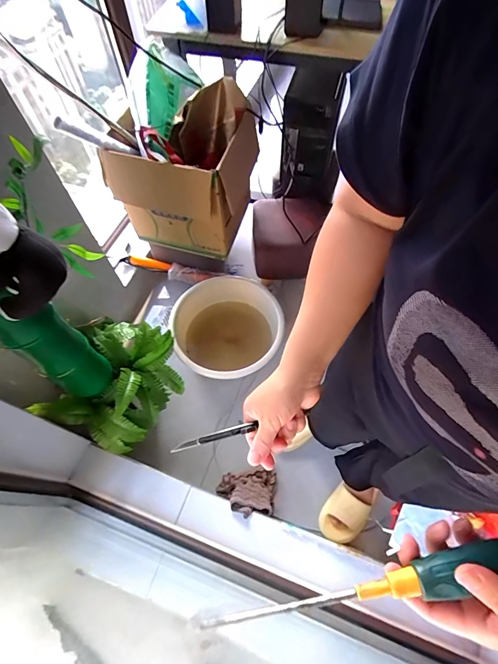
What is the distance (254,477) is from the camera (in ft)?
3.42

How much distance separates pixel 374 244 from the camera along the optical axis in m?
0.35

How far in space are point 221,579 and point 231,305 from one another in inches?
32.35

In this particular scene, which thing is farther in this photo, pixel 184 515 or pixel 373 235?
pixel 184 515

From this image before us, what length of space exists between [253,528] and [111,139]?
1.04 metres

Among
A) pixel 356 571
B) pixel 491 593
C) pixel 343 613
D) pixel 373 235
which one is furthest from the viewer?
pixel 356 571

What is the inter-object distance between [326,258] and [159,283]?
1081 mm

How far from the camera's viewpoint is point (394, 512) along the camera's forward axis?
2.646ft

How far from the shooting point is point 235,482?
1.04 meters

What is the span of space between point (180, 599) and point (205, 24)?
4.684ft

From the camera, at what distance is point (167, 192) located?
0.95 meters

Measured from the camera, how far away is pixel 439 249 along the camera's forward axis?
0.21m

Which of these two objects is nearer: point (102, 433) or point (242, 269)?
point (102, 433)

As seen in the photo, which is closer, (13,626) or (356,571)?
(356,571)

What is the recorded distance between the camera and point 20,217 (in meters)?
0.65

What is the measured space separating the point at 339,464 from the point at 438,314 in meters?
0.91

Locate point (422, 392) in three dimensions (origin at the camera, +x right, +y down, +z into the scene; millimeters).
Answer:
(120, 42, 242)

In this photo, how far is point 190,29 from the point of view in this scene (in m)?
0.91

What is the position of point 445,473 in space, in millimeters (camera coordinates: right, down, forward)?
(185, 134, 332)

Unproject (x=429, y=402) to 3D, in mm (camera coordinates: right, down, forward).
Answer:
(123, 48, 241)

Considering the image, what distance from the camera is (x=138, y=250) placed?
1301 mm

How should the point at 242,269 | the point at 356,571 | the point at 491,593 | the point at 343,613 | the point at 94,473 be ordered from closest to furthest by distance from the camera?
1. the point at 491,593
2. the point at 343,613
3. the point at 356,571
4. the point at 94,473
5. the point at 242,269

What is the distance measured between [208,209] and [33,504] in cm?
81.5
